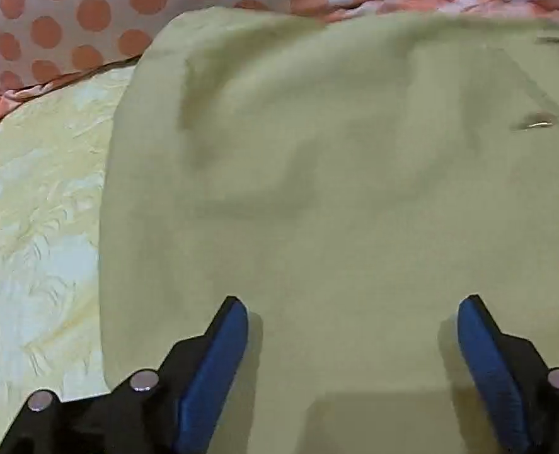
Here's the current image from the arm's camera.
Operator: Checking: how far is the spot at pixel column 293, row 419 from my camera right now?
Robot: 115 millimeters
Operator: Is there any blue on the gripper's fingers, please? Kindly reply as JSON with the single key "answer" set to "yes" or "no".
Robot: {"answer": "yes"}
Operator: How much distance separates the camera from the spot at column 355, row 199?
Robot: 146 millimeters
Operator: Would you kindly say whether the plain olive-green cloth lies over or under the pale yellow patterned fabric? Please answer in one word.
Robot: Over
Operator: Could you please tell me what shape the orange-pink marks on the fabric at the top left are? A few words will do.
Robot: Round dots
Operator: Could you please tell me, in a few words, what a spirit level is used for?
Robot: Checking if a surface is level
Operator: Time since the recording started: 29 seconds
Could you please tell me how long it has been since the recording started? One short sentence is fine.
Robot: It has been 29 seconds since the recording started.
